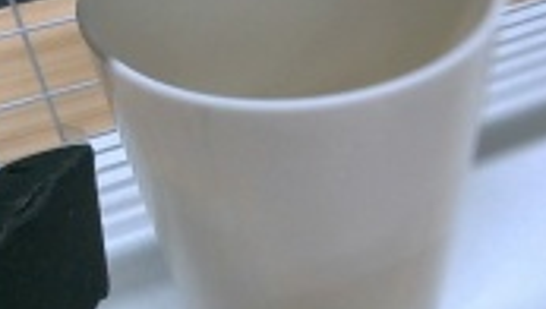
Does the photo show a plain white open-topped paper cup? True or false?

True.

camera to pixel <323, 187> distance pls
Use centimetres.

10.9 centimetres.

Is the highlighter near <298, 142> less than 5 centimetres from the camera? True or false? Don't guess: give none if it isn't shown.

none

